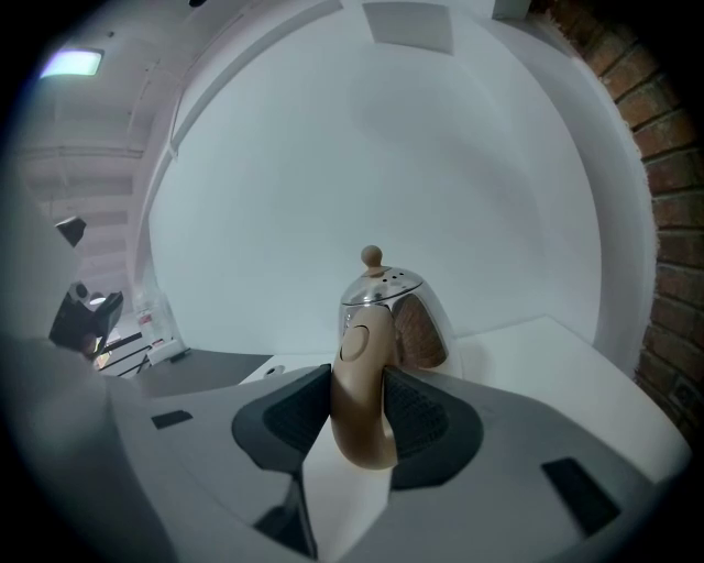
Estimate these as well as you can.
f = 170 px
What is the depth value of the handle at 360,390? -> 0.09 metres
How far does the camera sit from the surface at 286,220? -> 0.42 metres
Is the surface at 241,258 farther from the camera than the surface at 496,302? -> Yes
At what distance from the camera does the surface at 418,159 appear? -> 0.29 metres
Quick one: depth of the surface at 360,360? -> 0.10 metres
